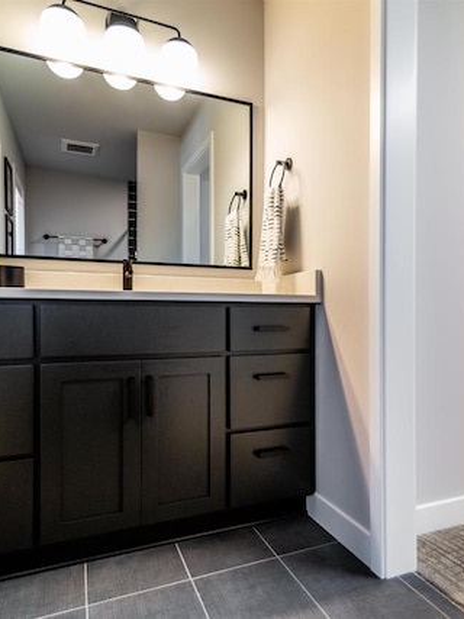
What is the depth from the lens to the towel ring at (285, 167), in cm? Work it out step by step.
Edges: (286, 157), (272, 187)
Actual size across the view ≈ 15.5 cm
Apparent size = √((286 − 272)² + (187 − 157)²) = 33 px
Focal length ≈ 420 px
Distance from the camera = focal length × actual size / apparent size = 420 × 15.5 / 33 = 197.3 cm
